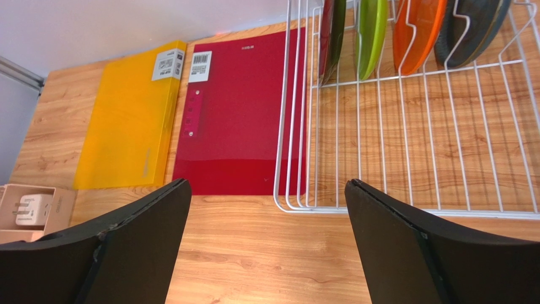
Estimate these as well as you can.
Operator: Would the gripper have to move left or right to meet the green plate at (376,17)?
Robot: Right
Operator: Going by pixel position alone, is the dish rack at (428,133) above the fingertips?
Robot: Yes
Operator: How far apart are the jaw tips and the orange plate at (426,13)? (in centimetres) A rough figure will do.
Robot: Roughly 31 centimetres
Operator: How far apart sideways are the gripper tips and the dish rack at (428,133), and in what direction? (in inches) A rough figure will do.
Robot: Right 9 inches
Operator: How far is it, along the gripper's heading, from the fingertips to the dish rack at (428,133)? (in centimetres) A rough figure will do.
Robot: Roughly 18 centimetres
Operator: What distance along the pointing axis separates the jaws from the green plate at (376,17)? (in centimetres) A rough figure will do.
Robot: Roughly 24 centimetres
